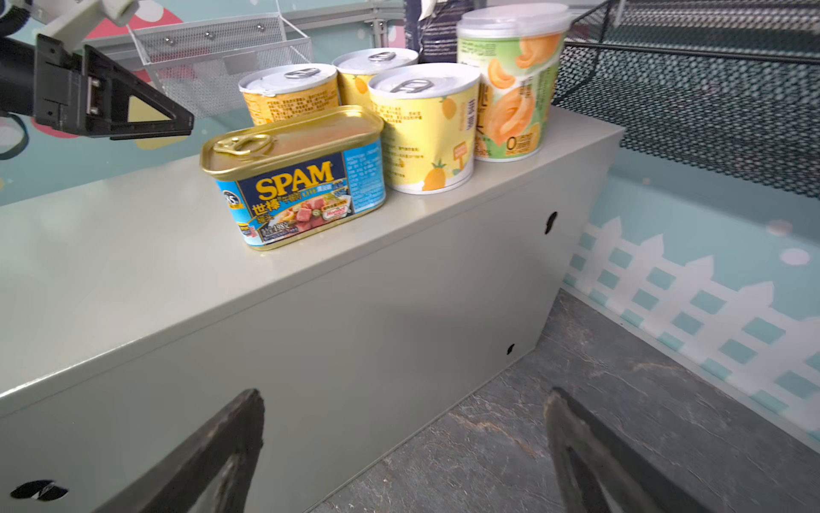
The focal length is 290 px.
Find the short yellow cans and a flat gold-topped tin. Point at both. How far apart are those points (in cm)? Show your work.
Short yellow cans: pixel (426, 133), depth ≈ 17.9 cm
Flat gold-topped tin: pixel (301, 178), depth ≈ 15.9 cm
Gap across the image ≈ 7.7 cm
Depth gap = 17.9 − 15.9 = 2.0 cm
Total distance = √(gap across the image² + depth gap²) = √(7.7² + 2.0²) = 8.0 cm
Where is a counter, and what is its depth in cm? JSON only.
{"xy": [133, 248], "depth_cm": 18.4}
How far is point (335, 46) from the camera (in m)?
0.690
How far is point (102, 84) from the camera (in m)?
0.244
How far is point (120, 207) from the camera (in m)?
0.221
